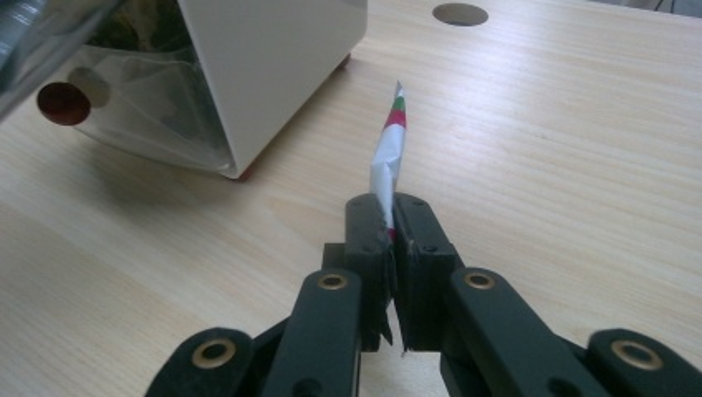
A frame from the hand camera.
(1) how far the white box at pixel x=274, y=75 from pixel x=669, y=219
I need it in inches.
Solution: ~8.0 in
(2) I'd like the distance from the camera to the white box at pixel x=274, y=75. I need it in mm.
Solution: ~168 mm
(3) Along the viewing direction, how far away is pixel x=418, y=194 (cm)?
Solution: ~18.6 cm
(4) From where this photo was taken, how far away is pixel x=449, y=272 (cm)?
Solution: ~7.6 cm
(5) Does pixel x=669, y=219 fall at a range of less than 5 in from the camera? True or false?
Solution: false
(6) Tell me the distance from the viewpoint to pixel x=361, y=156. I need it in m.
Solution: ~0.204 m
